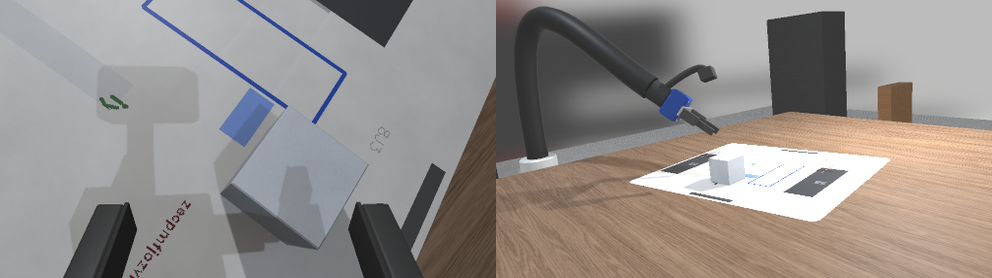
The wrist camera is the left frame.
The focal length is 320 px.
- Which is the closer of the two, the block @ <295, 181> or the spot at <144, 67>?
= block @ <295, 181>
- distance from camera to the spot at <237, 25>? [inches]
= 9.0
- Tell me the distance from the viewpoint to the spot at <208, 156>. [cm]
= 20.0
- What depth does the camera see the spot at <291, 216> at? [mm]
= 149
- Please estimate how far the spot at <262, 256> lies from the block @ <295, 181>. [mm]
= 63
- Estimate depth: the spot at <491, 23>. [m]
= 0.274
